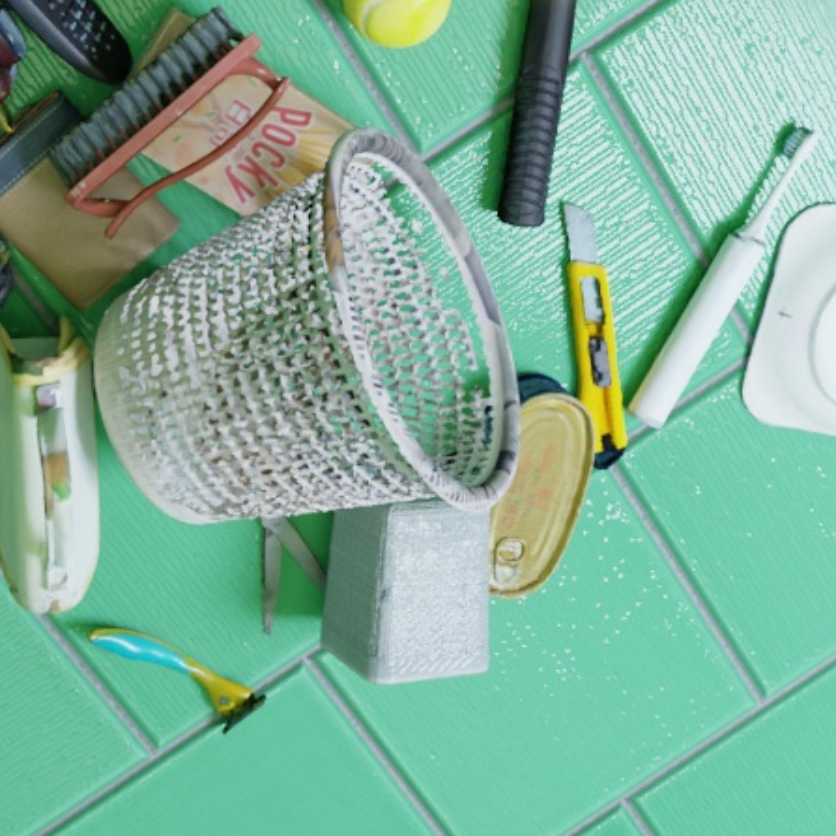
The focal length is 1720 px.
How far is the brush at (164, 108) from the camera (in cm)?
99.6
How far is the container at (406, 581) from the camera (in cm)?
111.8
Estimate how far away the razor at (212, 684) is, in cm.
116.1
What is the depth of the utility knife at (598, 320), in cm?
114.4
